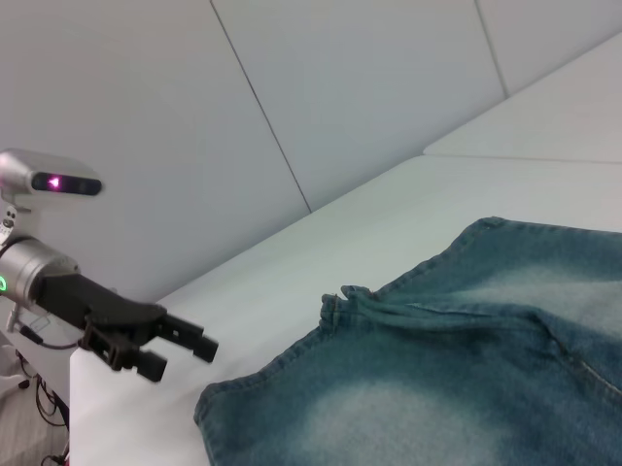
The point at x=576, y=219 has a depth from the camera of 53.0 centimetres.
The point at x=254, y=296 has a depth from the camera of 70.0 centimetres.
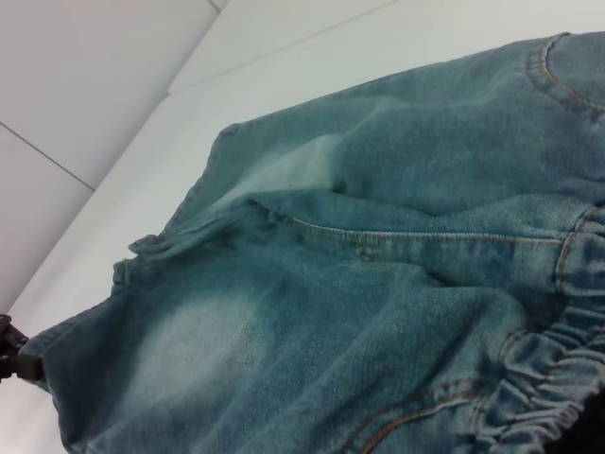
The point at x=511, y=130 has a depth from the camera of 28.4 centimetres.
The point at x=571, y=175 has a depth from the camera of 25.4 centimetres.
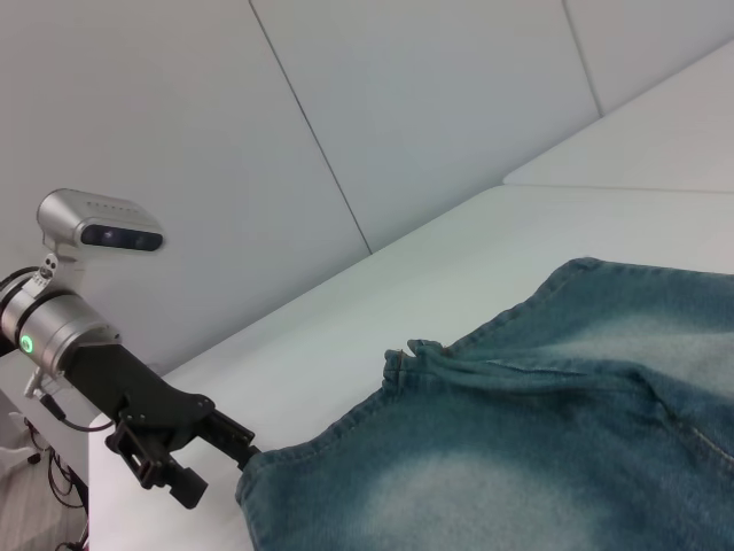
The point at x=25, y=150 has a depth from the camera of 75.6 centimetres.
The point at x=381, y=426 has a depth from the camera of 49.3 centimetres.
